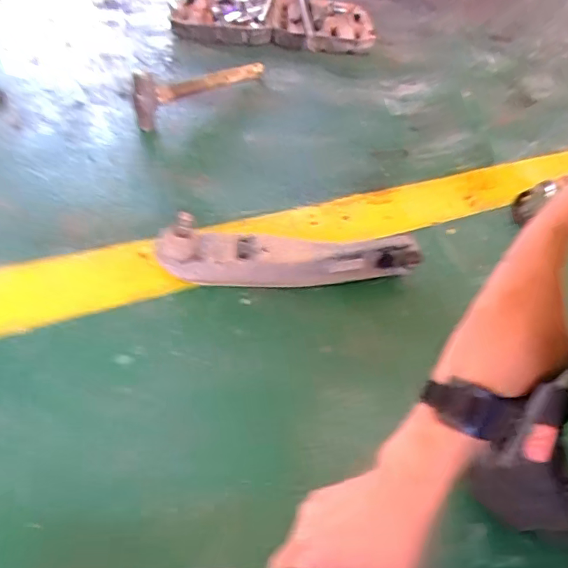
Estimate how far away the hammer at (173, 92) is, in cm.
99.0
